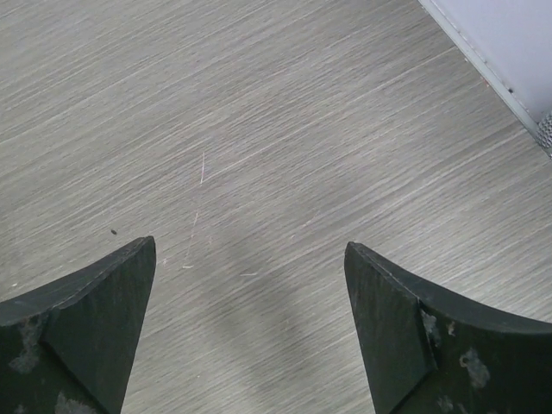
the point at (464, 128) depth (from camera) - 30 centimeters
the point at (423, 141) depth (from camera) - 30 centimeters
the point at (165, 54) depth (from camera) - 34 centimeters
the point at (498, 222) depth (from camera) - 28 centimeters
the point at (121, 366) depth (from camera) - 11 centimeters
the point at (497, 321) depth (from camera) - 7 centimeters
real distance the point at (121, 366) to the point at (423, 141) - 27 centimeters
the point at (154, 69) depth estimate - 33 centimeters
